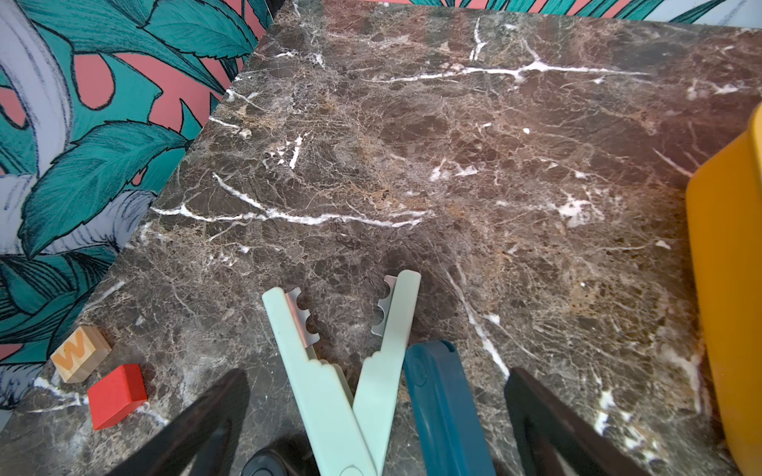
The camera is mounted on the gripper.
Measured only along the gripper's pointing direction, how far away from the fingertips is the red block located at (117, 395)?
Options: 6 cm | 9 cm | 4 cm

6 cm

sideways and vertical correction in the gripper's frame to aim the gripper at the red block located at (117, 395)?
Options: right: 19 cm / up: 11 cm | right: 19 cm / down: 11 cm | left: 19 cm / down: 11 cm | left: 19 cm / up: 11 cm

left: 19 cm / down: 11 cm

